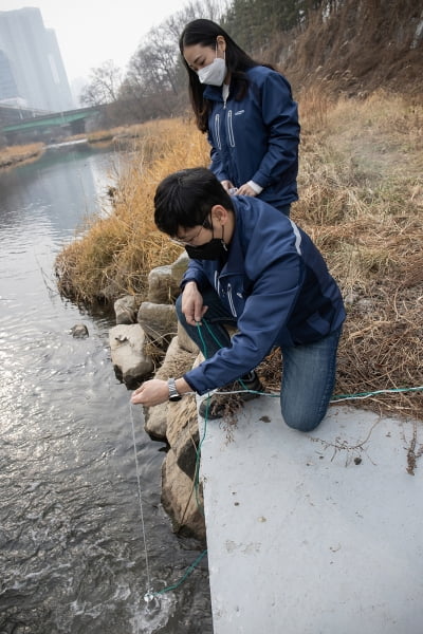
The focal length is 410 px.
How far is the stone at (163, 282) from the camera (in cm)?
363.5
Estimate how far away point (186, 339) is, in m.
2.904
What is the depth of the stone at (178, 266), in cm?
331.3
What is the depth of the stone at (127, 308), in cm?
428.5
